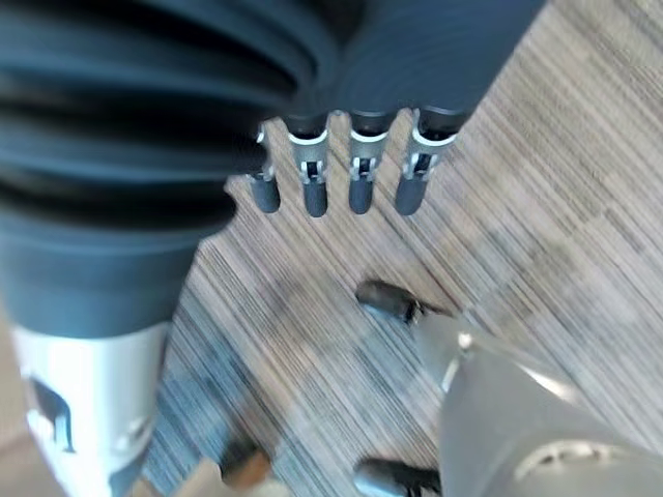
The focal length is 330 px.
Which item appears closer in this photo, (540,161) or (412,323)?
(412,323)

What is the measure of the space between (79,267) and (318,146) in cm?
10.5

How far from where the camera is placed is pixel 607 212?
62.7 cm

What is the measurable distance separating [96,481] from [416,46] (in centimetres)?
17.6

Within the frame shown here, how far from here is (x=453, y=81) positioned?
8.4 centimetres

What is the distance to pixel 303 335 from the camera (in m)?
0.672

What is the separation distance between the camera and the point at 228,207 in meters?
0.080

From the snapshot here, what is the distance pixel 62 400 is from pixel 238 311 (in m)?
0.613

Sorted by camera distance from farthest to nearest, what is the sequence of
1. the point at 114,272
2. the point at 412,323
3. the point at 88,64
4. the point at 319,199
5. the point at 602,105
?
the point at 602,105, the point at 412,323, the point at 319,199, the point at 114,272, the point at 88,64

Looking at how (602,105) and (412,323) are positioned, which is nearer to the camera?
(412,323)

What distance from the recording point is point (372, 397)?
2.139 ft

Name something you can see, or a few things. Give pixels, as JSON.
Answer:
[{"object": "wood floor", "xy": [539, 186]}]

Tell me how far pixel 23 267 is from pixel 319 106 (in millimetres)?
74

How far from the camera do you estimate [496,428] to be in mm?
220

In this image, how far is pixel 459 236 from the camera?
65.2cm

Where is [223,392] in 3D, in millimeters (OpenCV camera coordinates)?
(-193, 267, 681)

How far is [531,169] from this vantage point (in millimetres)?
646

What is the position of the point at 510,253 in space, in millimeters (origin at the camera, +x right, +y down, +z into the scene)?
(378, -22, 639)
